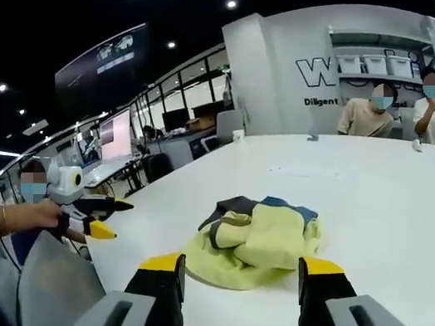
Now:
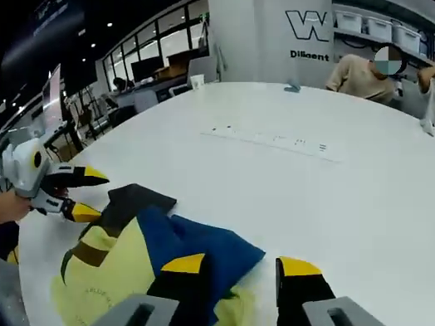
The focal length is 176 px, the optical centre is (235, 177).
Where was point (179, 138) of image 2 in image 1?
[252, 170]
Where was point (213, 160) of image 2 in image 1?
[281, 178]
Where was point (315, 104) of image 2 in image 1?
[330, 144]
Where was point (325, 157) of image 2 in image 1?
[338, 171]
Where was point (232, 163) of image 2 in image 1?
[292, 178]
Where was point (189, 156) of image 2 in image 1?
[266, 177]
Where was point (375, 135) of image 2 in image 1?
[369, 157]
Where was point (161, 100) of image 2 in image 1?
[195, 150]
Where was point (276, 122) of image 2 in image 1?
[308, 158]
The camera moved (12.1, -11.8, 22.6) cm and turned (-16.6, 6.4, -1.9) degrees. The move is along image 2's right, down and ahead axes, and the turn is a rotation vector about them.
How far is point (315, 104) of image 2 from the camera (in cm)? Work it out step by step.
In image 1: (330, 144)
Lens distortion: too large to triangulate
Estimated depth ≈ 48.5 cm
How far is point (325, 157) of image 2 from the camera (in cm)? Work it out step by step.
In image 1: (338, 171)
Lens distortion: too large to triangulate
Estimated depth ≈ 26.5 cm
